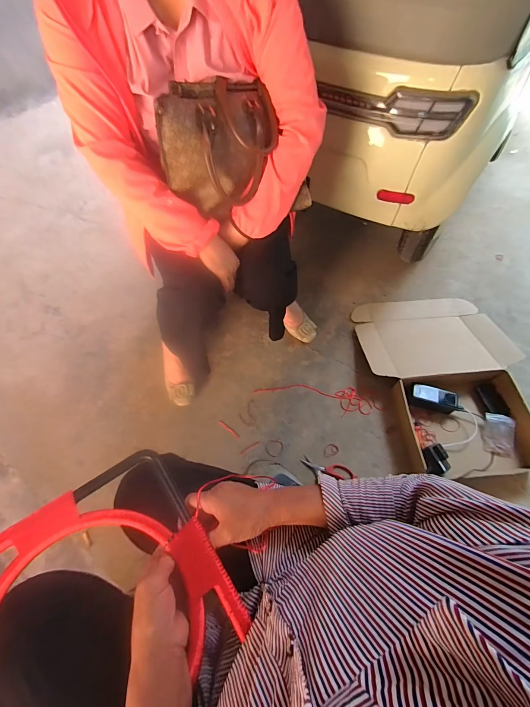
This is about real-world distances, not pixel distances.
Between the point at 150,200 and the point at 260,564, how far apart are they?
2.056ft

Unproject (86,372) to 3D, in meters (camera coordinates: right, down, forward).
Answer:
(-0.594, 0.062, 1.034)

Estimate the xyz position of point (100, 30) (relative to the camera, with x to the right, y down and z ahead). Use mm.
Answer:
(-249, -490, 472)

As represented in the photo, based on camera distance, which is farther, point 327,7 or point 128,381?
point 128,381

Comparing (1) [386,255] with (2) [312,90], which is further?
(1) [386,255]

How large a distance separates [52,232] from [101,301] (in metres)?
0.448

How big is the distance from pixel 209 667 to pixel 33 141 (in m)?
2.255

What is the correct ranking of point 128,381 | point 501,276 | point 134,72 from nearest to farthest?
point 134,72 → point 128,381 → point 501,276

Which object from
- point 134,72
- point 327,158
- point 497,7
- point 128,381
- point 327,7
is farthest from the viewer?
point 128,381

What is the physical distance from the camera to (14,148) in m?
1.594

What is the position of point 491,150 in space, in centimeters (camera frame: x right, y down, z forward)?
(60.1, -53.7, 82.2)

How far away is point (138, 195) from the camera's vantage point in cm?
57.2

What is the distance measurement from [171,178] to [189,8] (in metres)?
0.242

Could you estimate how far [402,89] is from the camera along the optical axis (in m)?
0.706

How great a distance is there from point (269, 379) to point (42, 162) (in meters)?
1.607

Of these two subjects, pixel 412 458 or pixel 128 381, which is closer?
pixel 412 458

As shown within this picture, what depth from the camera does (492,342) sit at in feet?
3.076

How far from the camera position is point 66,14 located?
1.431ft

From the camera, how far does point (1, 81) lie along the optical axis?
1.603 m

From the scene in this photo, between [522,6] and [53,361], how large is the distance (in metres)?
1.453

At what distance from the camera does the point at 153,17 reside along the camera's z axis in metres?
0.486

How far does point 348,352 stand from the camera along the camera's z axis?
1.019m

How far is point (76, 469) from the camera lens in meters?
0.903
